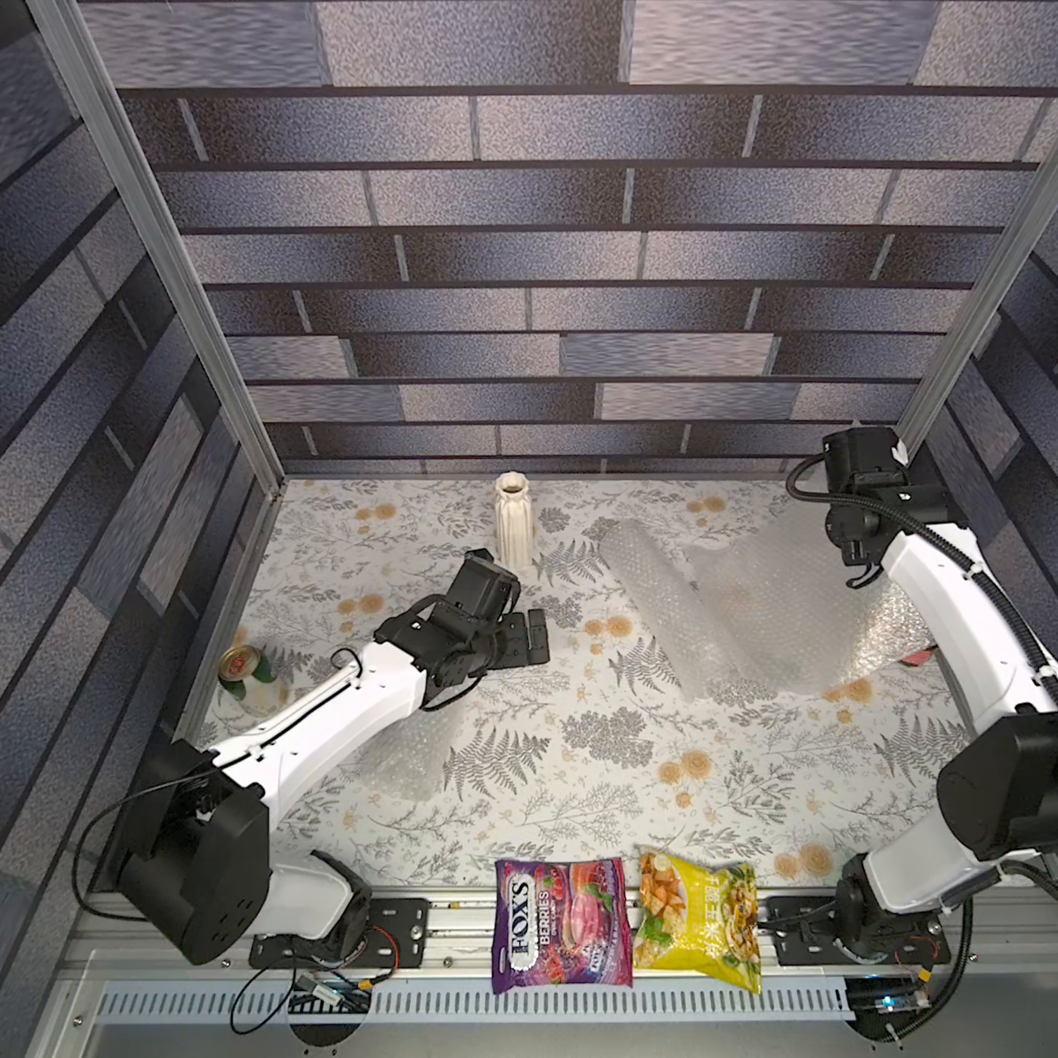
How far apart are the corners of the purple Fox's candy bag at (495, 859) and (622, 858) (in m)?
0.158
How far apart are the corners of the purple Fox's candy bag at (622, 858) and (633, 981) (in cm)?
12.6
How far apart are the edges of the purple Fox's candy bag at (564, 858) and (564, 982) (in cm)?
12.5
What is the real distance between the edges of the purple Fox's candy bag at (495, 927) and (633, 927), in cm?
16.2
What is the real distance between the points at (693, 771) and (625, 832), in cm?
12.9
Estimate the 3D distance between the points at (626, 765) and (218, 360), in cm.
89.2
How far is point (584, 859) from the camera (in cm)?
81.3
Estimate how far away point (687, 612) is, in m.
0.953
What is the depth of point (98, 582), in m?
0.790
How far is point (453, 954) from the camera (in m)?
0.754
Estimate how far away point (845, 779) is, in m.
0.874
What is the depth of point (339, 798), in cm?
86.1
